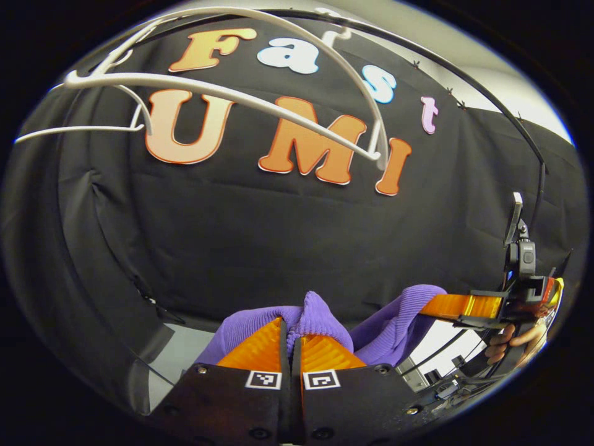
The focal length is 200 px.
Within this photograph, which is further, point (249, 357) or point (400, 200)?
point (400, 200)

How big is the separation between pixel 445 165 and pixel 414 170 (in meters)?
0.258

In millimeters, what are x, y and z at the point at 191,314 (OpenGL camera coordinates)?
(-554, -549, -831)

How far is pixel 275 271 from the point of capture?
81.4 cm

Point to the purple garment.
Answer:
(318, 316)

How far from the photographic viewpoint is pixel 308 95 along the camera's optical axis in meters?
0.554

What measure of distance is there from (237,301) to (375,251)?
28.09 inches

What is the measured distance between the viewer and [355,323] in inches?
43.48

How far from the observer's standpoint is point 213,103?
0.490 m

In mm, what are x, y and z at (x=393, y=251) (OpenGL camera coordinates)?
(485, -159, -904)

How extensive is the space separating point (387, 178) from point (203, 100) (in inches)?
30.43

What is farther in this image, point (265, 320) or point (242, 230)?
point (242, 230)

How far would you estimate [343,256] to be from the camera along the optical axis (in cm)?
85.2

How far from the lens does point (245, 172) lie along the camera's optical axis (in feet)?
2.060

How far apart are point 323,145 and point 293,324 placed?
653mm

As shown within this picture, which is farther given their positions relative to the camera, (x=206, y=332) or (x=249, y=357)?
(x=206, y=332)

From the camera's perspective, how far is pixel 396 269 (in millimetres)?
965

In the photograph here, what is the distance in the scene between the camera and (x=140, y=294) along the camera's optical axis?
62.5cm
